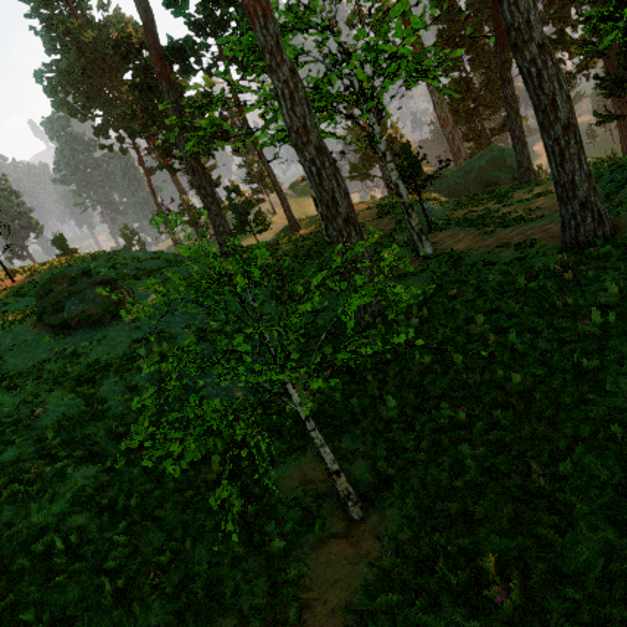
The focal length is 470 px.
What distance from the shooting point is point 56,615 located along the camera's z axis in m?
7.50

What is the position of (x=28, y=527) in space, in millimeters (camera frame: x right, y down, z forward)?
(-5155, 3835, 8651)

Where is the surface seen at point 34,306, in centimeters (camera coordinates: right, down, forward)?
(-1057, -33, 1752)

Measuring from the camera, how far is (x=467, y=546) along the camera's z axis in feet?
22.0

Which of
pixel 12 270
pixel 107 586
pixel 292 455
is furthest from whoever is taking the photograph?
pixel 12 270

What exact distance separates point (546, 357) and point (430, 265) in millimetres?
8072

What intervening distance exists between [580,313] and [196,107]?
30.5 m

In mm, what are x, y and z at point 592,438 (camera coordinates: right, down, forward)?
(4265, 1878, 7483)

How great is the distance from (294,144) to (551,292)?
7679 millimetres

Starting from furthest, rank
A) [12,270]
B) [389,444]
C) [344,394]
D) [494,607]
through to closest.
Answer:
[12,270]
[344,394]
[389,444]
[494,607]

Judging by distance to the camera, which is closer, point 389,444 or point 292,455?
point 389,444

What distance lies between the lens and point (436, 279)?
15707 millimetres

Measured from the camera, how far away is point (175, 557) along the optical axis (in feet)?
25.7

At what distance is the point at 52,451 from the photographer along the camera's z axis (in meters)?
10.3

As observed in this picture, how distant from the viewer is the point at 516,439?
26.5 ft

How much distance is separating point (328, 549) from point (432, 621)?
1.96 metres

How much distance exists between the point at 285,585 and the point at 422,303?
30.3ft

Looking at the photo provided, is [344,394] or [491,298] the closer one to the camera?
[344,394]

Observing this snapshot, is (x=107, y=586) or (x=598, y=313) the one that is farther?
(x=598, y=313)

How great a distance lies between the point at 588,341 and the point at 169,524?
8683 mm

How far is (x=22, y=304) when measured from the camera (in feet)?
58.5

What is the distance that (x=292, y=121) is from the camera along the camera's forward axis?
1231cm

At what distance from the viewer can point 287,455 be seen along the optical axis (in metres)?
10.1
